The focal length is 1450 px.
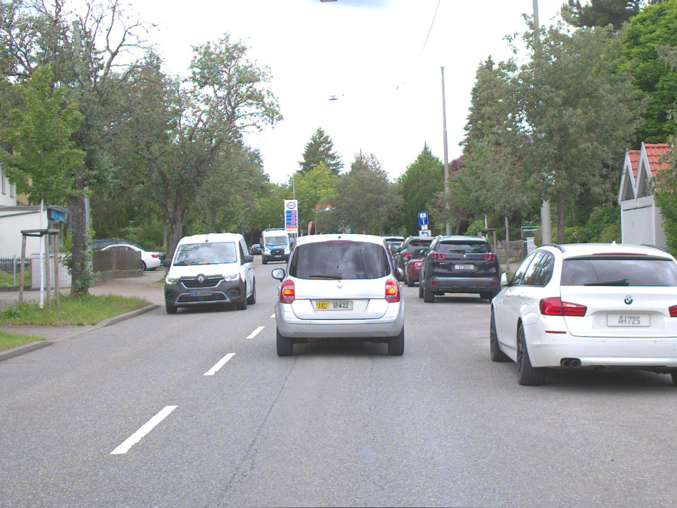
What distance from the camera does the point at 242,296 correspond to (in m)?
32.8

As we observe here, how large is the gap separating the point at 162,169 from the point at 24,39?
2093cm

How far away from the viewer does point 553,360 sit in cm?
1425

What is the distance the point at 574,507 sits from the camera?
8349 millimetres

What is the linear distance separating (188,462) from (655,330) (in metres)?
5.45

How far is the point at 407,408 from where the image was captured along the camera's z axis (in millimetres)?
13185

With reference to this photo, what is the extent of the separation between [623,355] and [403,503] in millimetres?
6018

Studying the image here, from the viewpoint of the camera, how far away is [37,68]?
112 feet

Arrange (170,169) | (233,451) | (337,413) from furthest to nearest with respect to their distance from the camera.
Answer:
(170,169) → (337,413) → (233,451)

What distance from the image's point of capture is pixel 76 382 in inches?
663

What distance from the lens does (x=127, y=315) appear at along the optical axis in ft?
101

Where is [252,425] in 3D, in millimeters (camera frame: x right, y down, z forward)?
(-709, 1403, 11949)

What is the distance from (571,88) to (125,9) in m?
10.9

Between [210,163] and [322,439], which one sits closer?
[322,439]

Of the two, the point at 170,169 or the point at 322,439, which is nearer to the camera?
the point at 322,439

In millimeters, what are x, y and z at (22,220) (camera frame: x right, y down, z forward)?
(-15214, -1607, 69964)

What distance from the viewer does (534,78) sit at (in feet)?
107

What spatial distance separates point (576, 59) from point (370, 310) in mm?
16734

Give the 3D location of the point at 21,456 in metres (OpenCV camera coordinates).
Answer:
(-2.36, 1.49, 10.81)

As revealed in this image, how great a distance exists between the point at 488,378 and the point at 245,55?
126 feet

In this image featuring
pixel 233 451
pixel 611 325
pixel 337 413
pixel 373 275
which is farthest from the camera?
pixel 373 275

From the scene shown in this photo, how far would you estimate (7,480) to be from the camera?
973 centimetres

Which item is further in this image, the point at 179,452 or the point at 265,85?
the point at 265,85
